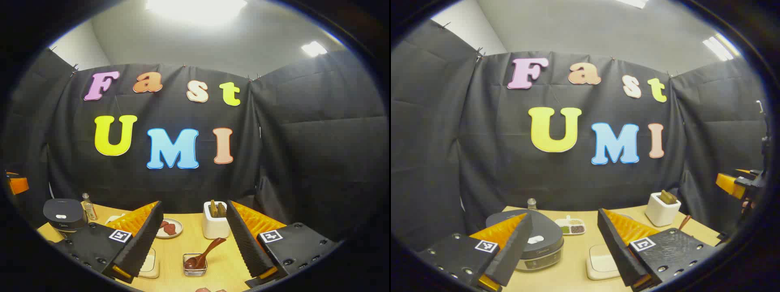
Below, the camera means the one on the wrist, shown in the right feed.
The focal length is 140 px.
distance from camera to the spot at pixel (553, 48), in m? 1.426 m
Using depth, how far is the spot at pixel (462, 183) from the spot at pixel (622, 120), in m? 1.319 m
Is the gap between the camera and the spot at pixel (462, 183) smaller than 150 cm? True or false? True
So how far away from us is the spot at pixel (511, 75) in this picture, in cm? 84.7 cm
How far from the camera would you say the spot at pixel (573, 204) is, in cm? 91.5 cm
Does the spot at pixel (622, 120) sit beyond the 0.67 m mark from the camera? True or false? True
